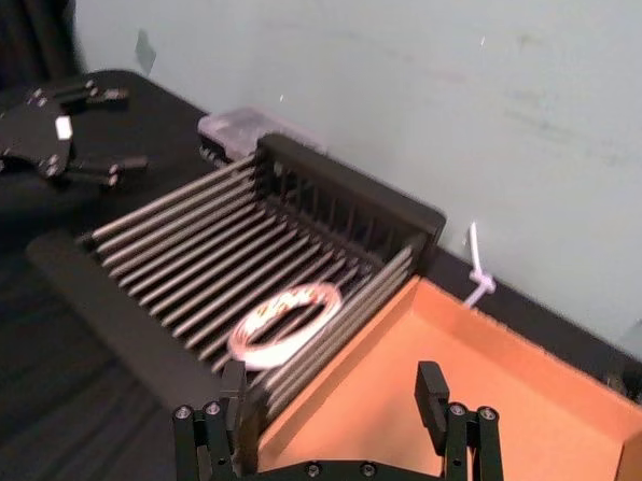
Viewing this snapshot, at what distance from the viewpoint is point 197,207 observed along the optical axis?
427 millimetres

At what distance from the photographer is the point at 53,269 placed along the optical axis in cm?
29.2

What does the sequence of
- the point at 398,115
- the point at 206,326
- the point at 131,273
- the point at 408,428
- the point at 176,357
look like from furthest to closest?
the point at 398,115
the point at 131,273
the point at 206,326
the point at 408,428
the point at 176,357

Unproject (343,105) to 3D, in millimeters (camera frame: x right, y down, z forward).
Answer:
(26, -159, 503)

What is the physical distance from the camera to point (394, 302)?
1.157 ft

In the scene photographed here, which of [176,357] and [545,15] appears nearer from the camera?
[176,357]

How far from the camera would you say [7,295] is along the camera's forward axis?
0.379 m

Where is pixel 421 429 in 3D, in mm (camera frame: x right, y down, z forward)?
(75, 141, 312)

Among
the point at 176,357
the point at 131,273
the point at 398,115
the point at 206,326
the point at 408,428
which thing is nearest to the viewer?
the point at 176,357

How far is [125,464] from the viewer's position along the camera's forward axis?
0.916 feet

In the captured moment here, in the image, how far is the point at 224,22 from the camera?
587 mm

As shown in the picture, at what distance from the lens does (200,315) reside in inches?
14.24

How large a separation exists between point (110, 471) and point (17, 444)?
0.227 feet

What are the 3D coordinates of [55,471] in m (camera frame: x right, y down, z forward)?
(-0.174, 0.152, 0.272)

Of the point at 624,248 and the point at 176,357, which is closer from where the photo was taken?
the point at 176,357

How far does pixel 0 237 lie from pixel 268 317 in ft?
1.013

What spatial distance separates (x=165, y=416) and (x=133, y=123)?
0.492 m

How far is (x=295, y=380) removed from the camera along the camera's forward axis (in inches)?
10.73

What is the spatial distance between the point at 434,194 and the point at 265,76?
0.933ft

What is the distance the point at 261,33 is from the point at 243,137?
0.455 feet

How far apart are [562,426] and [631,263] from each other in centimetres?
15.1

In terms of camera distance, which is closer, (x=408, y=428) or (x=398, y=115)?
(x=408, y=428)

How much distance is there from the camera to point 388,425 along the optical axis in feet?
1.027
